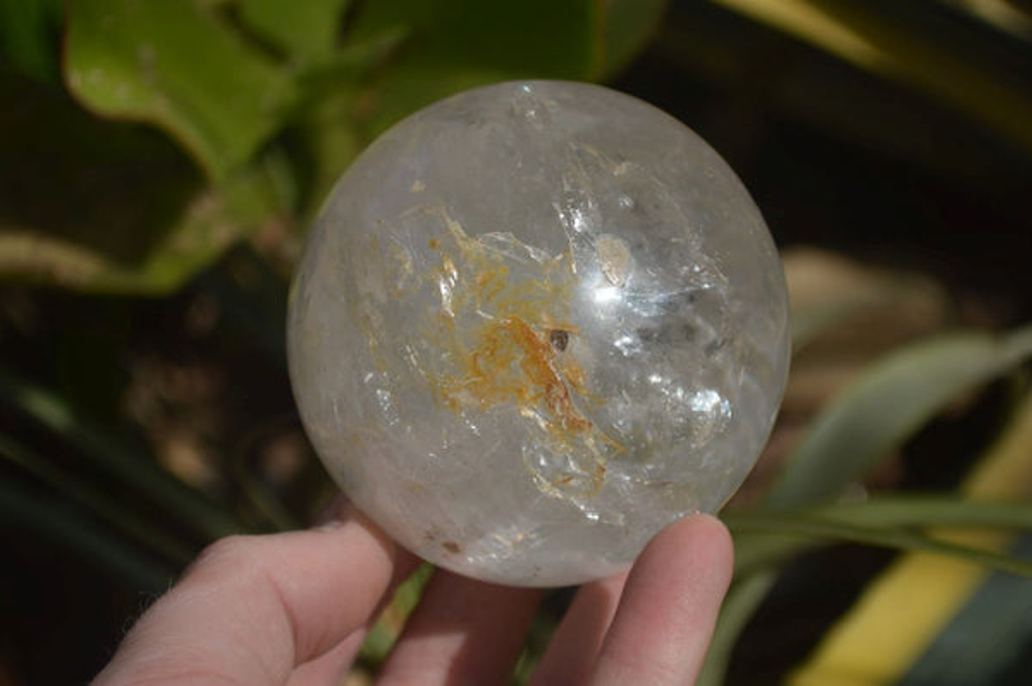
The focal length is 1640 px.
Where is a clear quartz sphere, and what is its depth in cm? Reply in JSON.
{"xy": [539, 332], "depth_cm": 24.1}
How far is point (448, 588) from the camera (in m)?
0.30
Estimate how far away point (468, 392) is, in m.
0.24
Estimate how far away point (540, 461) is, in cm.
24.4
